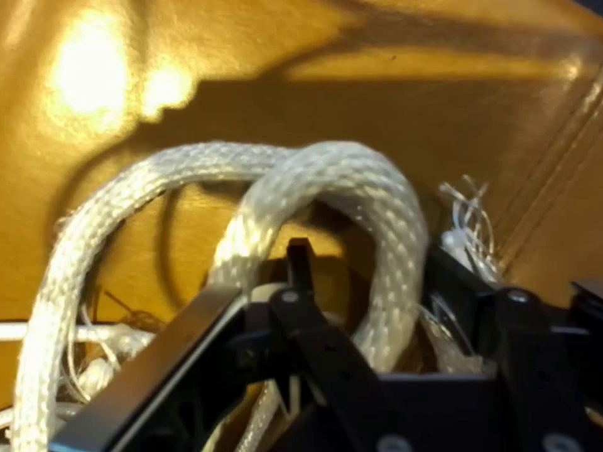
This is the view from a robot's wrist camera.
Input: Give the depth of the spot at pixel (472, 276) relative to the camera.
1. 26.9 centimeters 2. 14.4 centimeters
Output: 2
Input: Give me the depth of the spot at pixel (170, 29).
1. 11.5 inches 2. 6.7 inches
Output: 2
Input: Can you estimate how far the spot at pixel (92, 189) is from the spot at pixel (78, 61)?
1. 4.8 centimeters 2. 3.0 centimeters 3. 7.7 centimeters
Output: 1
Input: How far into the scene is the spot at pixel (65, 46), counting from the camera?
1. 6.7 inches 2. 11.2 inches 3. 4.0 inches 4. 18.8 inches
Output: 1
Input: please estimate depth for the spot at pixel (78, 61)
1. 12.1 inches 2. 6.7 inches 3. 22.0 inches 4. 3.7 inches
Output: 2
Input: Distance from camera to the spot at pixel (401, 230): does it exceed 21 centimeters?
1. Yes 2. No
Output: 2
